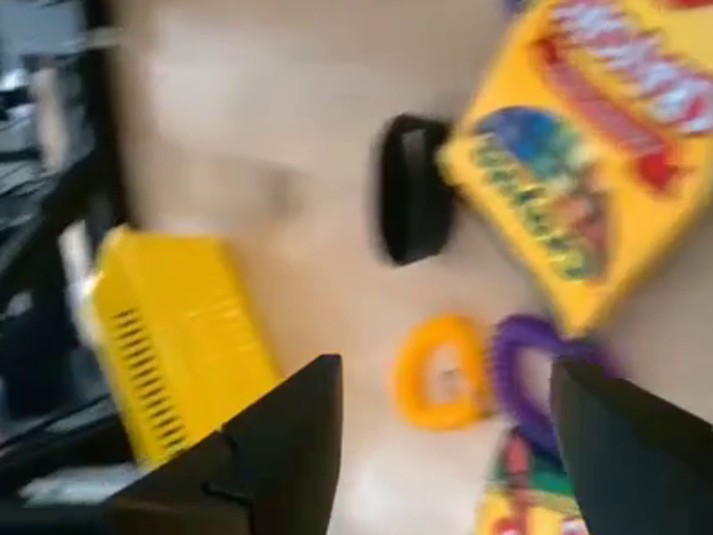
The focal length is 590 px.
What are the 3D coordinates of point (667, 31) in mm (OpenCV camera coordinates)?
(68, -51, 124)

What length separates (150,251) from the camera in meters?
0.322

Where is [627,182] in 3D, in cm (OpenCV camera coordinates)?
(6.4, -2.0, 13.4)

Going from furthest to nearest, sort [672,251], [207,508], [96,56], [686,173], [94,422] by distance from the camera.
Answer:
[94,422] > [96,56] > [672,251] > [686,173] > [207,508]

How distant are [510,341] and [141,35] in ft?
1.003

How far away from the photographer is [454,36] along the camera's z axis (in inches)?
7.74

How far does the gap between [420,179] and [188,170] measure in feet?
0.689

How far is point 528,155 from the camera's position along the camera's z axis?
15.8 cm

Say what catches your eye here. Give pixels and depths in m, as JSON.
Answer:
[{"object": "pack", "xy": [618, 112], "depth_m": 0.135}]

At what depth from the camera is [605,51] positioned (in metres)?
0.136

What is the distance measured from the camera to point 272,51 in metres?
0.275

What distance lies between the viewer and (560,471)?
0.192m

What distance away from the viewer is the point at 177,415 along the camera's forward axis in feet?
1.256

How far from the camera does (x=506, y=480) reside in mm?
205

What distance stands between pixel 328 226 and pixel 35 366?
201.2 centimetres

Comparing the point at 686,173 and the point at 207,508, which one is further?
the point at 686,173

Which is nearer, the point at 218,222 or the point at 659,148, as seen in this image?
the point at 659,148

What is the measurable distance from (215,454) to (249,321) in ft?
0.904
